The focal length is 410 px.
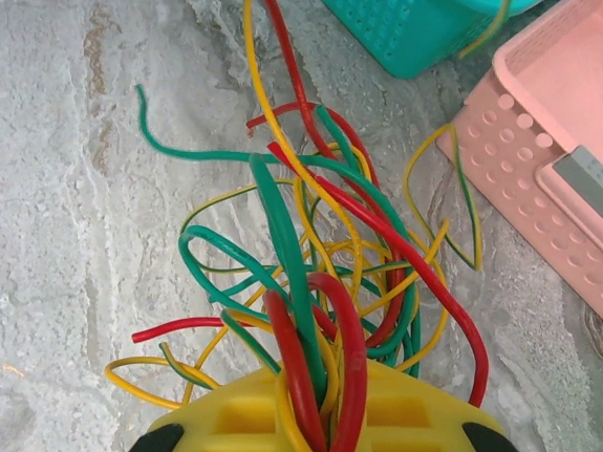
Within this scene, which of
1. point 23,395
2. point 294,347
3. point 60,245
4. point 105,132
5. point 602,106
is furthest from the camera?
point 602,106

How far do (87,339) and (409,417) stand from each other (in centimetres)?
17.7

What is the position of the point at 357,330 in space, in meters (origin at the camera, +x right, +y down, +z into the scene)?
(0.009, 0.018, 0.069)

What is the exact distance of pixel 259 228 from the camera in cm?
23.7

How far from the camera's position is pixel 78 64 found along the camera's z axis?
0.816ft

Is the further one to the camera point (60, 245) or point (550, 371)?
point (550, 371)

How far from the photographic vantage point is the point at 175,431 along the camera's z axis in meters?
0.063

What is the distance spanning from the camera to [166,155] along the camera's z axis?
0.788 ft

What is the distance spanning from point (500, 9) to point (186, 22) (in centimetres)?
19.7

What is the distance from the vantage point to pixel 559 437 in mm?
231

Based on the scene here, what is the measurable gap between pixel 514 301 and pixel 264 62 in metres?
0.229

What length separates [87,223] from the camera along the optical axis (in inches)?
8.55

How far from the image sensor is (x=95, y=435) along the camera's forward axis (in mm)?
185

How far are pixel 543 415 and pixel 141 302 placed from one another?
23.6cm

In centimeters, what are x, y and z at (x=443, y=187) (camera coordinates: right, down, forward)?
(9.7, -2.7, 27.6)

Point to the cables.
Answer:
(325, 243)

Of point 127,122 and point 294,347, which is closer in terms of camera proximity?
point 294,347

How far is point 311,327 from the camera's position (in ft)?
0.245
